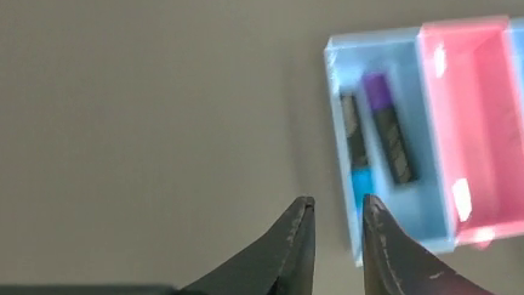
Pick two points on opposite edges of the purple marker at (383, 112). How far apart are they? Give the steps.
True size ≈ 10.1 cm
Edges: (371, 73), (406, 182)
Apparent size = √((406 − 371)² + (182 − 73)²) = 114 px
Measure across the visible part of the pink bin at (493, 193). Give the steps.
True size ≈ 17.2 cm
Edges: (458, 22), (502, 236)
Apparent size = √((502 − 458)² + (236 − 22)²) = 218 px
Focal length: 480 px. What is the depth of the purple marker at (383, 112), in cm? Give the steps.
Depth = focal length × true size ÷ apparent size = 480 × 10.1 ÷ 114 = 42.5 cm
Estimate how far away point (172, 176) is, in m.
0.406
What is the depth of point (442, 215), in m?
0.371
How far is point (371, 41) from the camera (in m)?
0.370
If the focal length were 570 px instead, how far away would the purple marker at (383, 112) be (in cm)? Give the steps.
Depth = focal length × true size ÷ apparent size = 570 × 10.1 ÷ 114 = 50.5 cm
